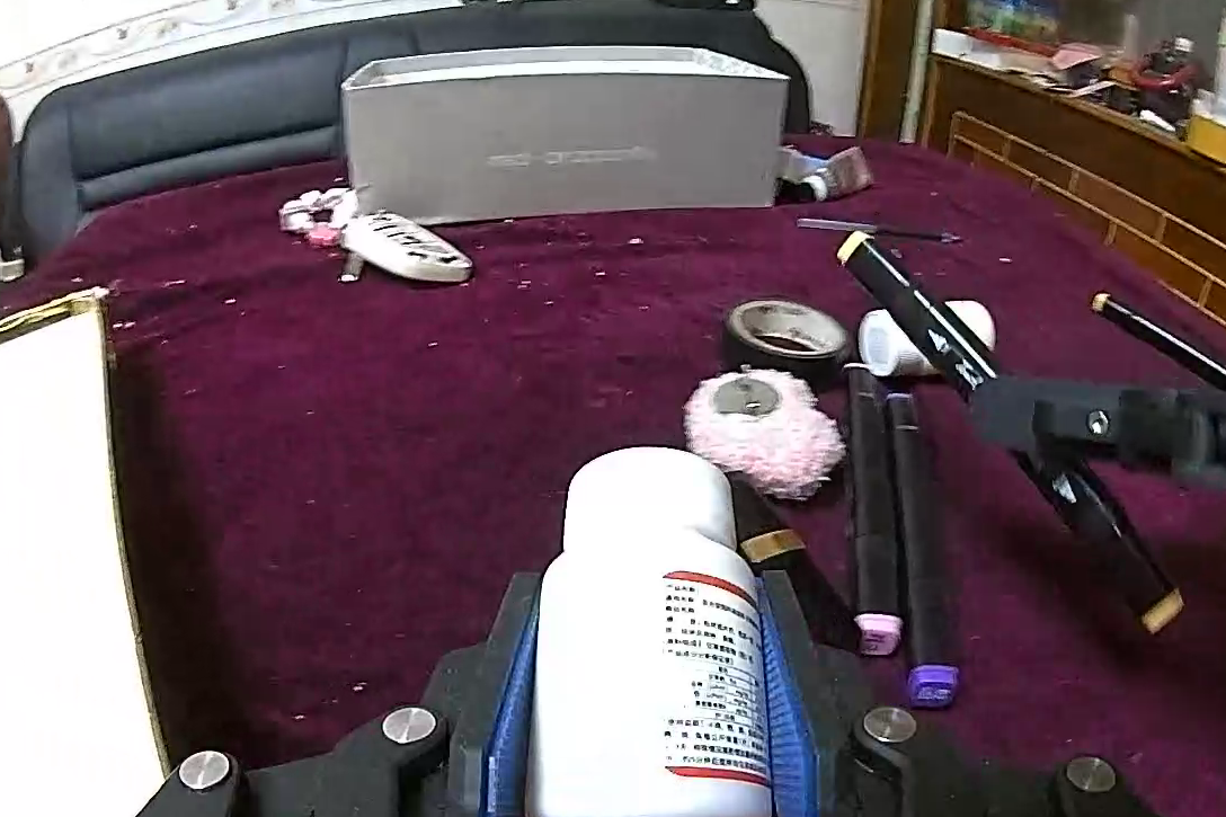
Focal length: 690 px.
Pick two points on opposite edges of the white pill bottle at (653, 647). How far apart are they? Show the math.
Actual size ~ 3.1 cm
Edges: (538, 647), (762, 647)
Apparent size = 762 - 538 = 224 px
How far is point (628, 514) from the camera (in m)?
0.103
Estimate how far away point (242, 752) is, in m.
0.143
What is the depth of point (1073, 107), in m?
0.933
